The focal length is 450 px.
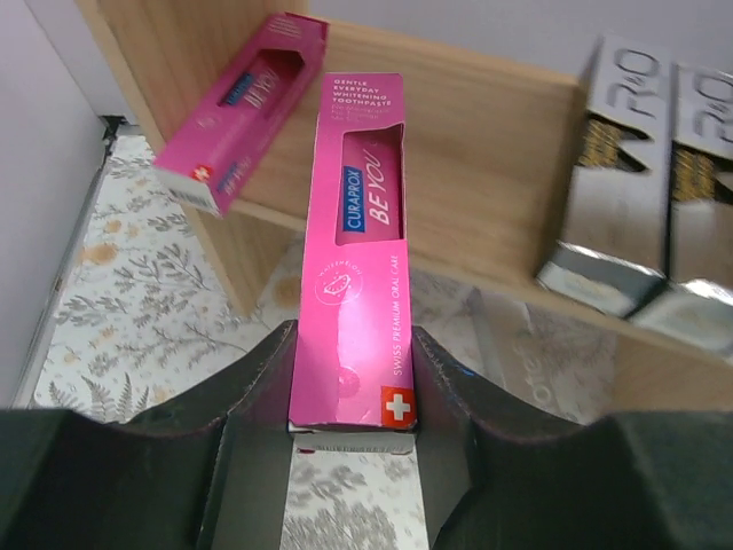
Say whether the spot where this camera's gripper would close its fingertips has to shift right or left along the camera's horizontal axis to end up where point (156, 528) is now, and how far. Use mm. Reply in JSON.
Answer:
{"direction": "left", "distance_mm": 22}

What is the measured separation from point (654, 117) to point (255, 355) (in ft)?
0.898

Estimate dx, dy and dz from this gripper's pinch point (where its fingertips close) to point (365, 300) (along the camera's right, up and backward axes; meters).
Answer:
(0.004, 0.011, 0.013)

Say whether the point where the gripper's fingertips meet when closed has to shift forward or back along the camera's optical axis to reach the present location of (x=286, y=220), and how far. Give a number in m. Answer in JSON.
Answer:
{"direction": "forward", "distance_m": 0.129}

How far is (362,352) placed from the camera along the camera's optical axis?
128 millimetres

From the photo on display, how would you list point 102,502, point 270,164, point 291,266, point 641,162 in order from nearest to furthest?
point 102,502 < point 641,162 < point 270,164 < point 291,266

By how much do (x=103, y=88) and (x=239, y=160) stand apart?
445mm

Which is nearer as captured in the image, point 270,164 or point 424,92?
point 270,164

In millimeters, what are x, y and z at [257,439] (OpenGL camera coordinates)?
(-19, -30, -84)

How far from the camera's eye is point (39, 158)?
0.505 meters

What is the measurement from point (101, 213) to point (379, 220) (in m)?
0.495

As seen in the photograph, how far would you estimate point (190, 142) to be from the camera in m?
0.255

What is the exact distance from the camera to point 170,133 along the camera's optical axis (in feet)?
0.839

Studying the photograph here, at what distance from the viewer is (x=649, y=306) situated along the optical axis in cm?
22.2

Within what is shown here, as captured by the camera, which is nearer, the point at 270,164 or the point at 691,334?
the point at 691,334

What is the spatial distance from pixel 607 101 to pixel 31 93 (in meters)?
0.568

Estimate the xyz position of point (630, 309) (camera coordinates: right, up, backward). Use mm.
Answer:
(142, -16, -231)

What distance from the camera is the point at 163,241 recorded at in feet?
1.703

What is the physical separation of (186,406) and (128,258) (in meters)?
0.487

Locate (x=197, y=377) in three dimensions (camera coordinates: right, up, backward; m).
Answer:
(-0.158, -0.097, -0.442)

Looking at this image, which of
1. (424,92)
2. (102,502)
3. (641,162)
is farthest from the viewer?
(424,92)

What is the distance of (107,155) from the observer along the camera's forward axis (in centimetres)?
61.3

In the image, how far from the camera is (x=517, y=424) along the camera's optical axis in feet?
0.224

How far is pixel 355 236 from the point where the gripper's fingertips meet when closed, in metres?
0.033

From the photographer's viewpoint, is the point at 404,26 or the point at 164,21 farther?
the point at 404,26

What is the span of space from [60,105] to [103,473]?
64.3cm

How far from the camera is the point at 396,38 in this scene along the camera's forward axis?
1.176 ft
